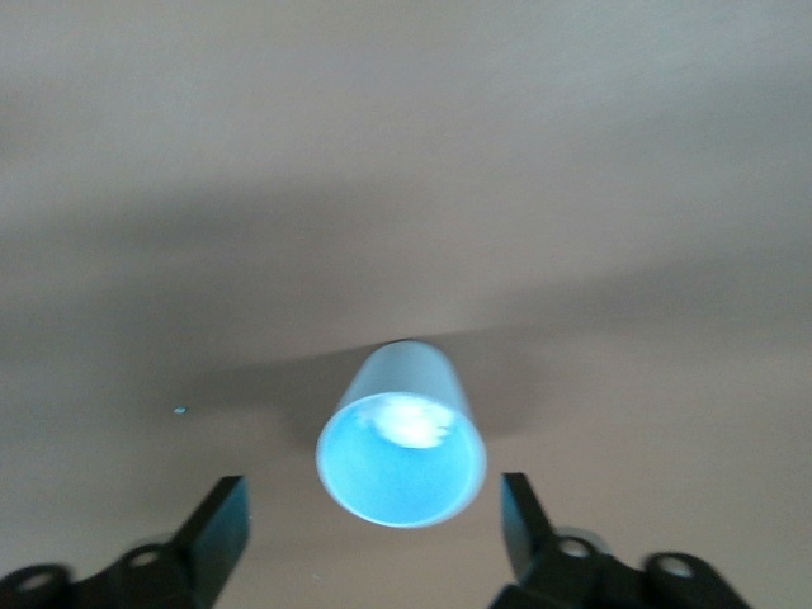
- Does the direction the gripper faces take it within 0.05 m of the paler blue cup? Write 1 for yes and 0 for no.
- 1
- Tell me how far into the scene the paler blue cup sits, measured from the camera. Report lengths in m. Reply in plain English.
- From where the picture was taken, the paler blue cup is about 0.283 m away.
